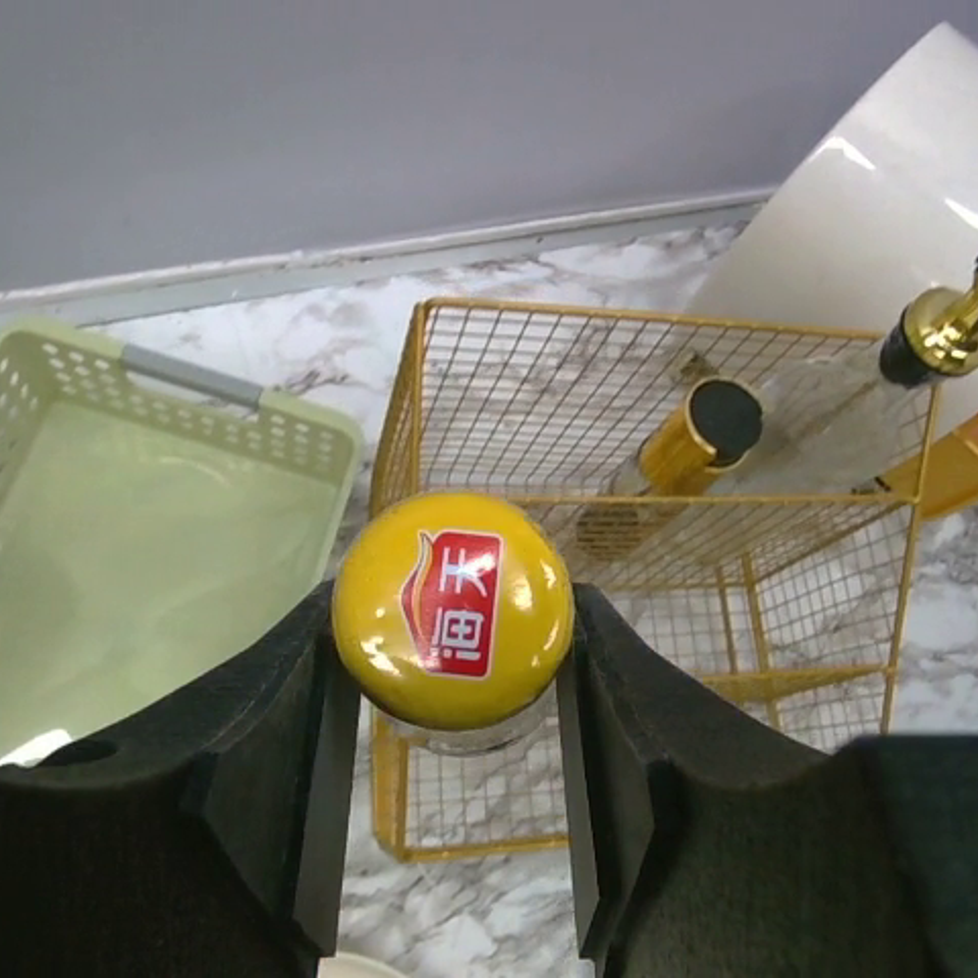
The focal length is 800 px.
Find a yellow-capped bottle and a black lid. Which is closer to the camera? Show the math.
Yellow-capped bottle: at (453, 591), depth ~ 11.3 cm
Black lid: at (724, 408), depth ~ 37.8 cm
Depths: 11.3 < 37.8
Closer to the camera: yellow-capped bottle
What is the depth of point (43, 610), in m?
0.468
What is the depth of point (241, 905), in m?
0.072
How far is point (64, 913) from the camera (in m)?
0.048
